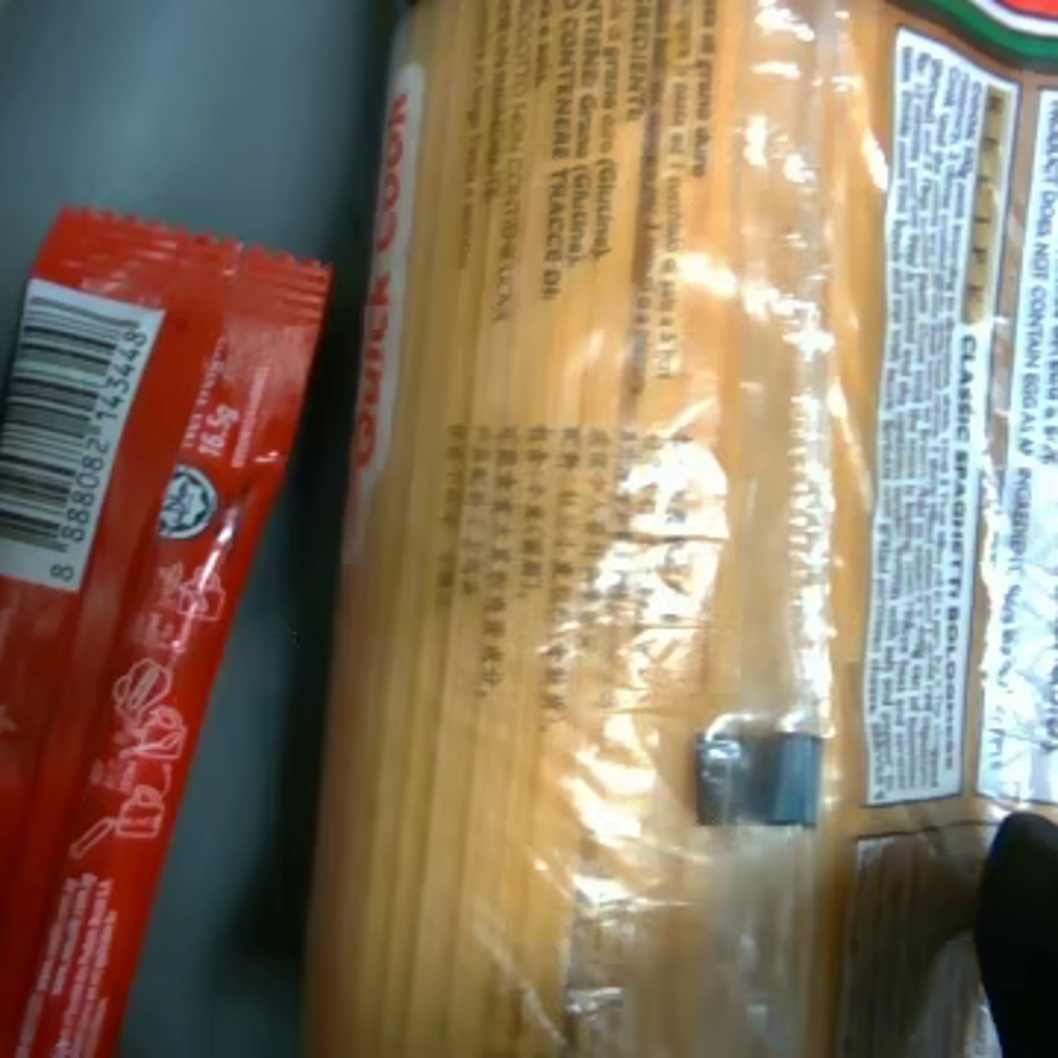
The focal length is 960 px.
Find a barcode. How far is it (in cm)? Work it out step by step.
Location: (89, 336)
Edges: (23, 580), (96, 298)
Apparent size = sqrt((96 - 23)**2 + (580 - 298)**2) = 291 px
Real size ~ 3.0 cm
Depth = focal length * real size / apparent size = 960 * 3.0 / 291 = 9.9 cm
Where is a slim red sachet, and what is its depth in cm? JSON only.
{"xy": [168, 318], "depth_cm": 9.8}
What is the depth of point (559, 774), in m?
0.078
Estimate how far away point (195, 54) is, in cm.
11.1
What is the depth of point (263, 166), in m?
0.112
